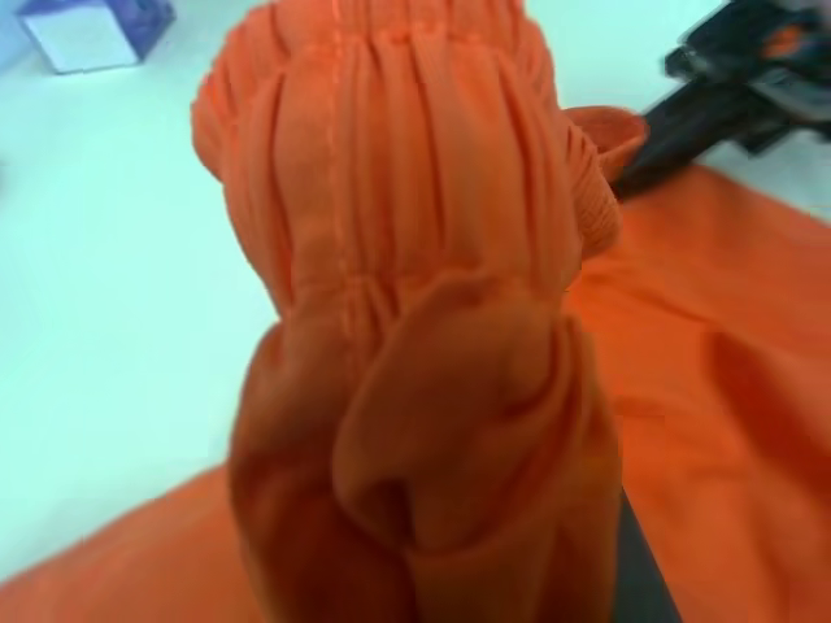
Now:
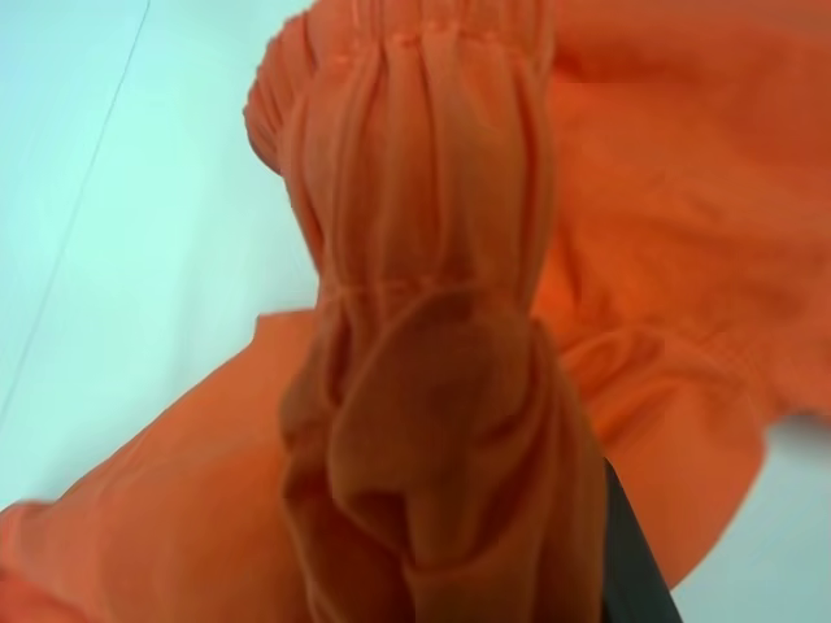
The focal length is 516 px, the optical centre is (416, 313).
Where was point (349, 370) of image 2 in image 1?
on the gripper
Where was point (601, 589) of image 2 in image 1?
on the gripper
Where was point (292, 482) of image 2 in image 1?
on the gripper
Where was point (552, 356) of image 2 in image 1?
on the gripper
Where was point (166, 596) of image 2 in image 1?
out of view
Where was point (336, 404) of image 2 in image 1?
on the gripper
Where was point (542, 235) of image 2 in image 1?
on the gripper
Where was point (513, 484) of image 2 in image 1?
on the gripper
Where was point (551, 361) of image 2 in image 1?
on the gripper
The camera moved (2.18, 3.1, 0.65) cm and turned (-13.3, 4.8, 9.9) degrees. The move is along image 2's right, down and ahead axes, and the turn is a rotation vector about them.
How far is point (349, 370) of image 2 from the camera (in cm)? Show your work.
Same point in image 1: it moves with the camera, so can't triangulate
Estimated depth ≈ 6.2 cm
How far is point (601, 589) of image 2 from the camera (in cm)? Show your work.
Same point in image 1: it moves with the camera, so can't triangulate
Estimated depth ≈ 6.1 cm
